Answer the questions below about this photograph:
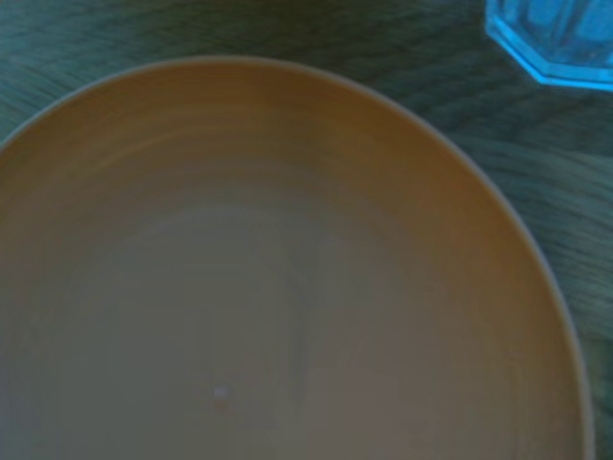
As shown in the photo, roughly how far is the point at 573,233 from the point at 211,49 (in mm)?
137

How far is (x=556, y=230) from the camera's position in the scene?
6.81 inches

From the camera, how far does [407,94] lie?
0.622 ft

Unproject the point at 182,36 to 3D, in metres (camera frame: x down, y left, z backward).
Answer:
(-0.072, 0.048, -0.211)

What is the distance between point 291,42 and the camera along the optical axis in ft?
0.663

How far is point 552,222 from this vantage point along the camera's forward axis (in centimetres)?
17.4

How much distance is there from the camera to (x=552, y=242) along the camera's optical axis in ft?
0.566

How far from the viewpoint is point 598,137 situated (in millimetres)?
177

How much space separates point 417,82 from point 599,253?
0.077 meters

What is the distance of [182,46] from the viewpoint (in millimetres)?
210

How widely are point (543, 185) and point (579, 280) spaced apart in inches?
1.19

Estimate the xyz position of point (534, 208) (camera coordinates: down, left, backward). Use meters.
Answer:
(-0.008, -0.067, -0.175)

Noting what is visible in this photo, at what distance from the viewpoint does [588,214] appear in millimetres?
173

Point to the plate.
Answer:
[287, 277]

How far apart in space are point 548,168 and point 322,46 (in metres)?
0.085
